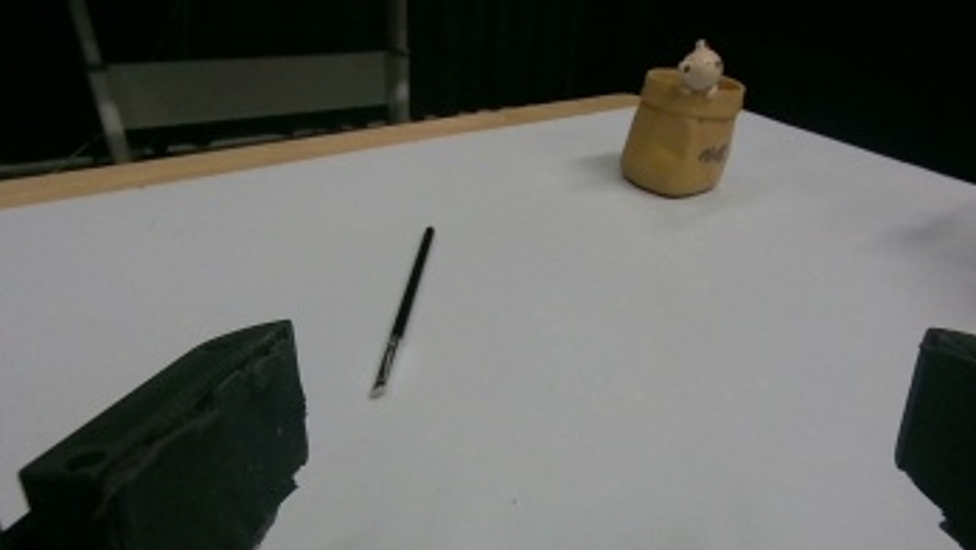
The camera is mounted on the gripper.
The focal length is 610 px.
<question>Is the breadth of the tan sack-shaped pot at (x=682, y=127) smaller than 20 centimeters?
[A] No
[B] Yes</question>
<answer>B</answer>
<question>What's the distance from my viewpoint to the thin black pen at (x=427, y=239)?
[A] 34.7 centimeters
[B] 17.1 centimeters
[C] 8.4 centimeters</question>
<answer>A</answer>
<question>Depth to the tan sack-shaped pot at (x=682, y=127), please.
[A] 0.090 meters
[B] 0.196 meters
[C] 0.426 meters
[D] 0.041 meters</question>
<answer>C</answer>
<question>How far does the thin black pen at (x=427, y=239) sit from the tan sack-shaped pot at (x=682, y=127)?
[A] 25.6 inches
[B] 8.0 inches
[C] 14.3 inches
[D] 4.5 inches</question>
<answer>B</answer>
